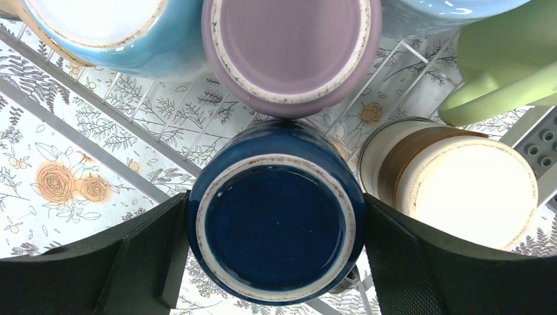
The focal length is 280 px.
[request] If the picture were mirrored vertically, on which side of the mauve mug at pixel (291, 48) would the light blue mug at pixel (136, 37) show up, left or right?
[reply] Left
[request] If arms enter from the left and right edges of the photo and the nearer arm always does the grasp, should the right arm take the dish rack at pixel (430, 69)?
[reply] Yes
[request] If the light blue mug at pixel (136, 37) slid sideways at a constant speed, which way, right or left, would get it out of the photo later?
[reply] Right
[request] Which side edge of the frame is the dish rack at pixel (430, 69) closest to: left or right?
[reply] Right
